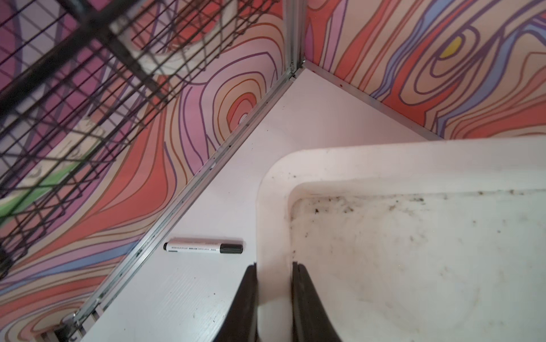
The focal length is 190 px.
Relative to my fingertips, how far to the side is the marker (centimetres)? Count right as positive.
-12.4

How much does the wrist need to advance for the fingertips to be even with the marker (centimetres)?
17.8

